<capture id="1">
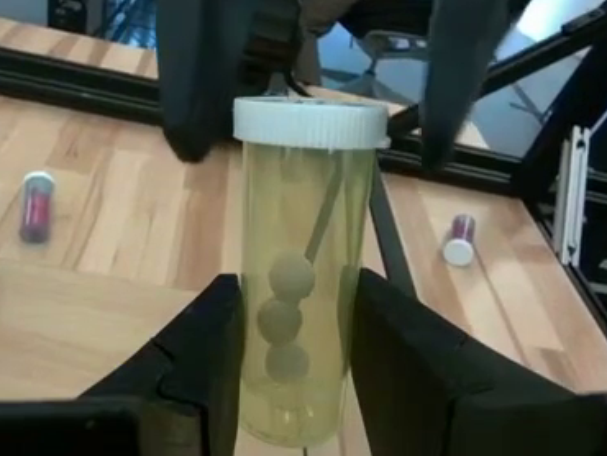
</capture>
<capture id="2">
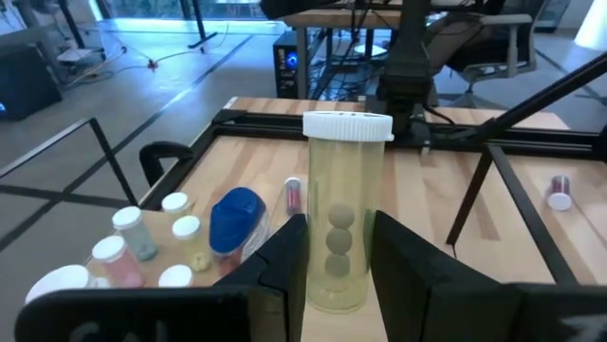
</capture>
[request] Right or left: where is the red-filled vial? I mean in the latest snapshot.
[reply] right
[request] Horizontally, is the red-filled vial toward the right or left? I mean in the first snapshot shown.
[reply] left
